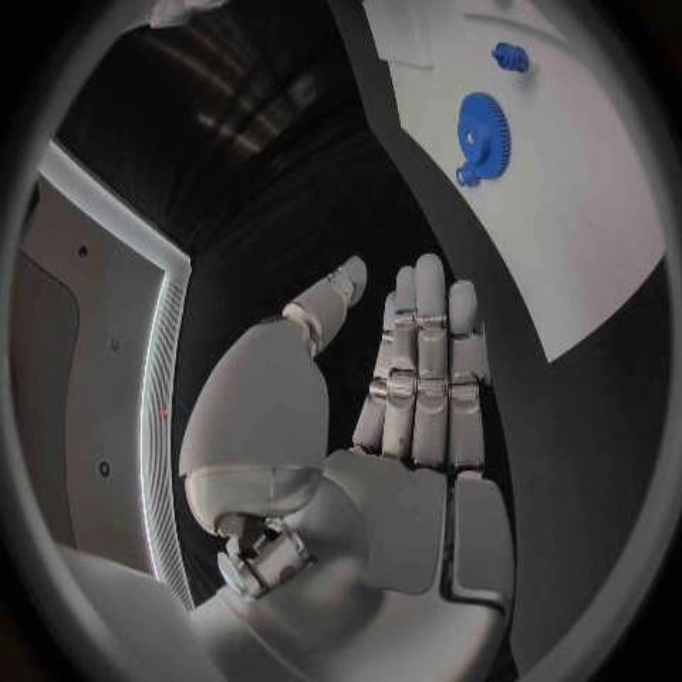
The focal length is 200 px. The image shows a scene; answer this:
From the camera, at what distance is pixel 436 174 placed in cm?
23.3

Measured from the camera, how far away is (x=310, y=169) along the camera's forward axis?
1008 millimetres

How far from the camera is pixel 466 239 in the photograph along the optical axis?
0.744 feet

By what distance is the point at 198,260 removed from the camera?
4.272 feet

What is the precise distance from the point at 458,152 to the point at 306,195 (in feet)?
3.281

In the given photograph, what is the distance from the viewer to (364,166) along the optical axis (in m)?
0.860

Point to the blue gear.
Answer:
(480,135)

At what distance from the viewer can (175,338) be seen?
3.710 ft

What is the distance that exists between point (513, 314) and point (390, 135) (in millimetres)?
420

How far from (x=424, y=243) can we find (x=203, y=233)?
1.573 metres

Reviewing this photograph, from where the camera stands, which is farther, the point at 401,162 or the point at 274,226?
the point at 274,226

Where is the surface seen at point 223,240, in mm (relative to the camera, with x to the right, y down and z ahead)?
(-880, -586, 1191)

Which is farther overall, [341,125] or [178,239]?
[178,239]

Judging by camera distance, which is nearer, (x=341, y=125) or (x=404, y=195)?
(x=404, y=195)

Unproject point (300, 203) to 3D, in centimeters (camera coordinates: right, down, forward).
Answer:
(-24.1, -60.5, 95.7)

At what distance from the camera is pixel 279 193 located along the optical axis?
1.061m

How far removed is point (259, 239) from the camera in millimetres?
1016

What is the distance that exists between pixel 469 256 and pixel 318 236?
2.431 ft
